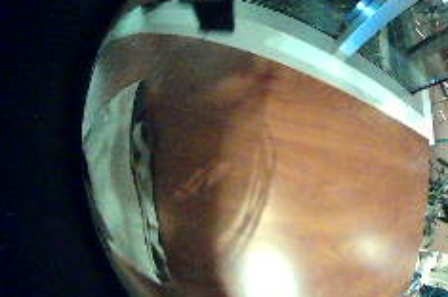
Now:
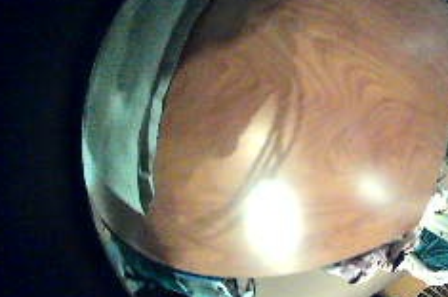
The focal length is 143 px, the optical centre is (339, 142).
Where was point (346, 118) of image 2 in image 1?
[363, 267]
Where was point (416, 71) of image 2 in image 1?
[397, 224]
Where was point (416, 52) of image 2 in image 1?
[397, 213]
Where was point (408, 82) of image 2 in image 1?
[393, 233]
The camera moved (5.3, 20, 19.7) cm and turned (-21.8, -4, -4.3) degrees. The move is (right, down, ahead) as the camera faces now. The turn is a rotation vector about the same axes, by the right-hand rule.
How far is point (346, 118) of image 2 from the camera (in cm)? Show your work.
Same point in image 1: (363, 267)
Lens distortion: too large to triangulate
Estimated depth ≈ 14.5 cm
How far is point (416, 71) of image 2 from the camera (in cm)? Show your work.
Same point in image 1: (397, 224)
Lens distortion: too large to triangulate
Estimated depth ≈ 18.4 cm
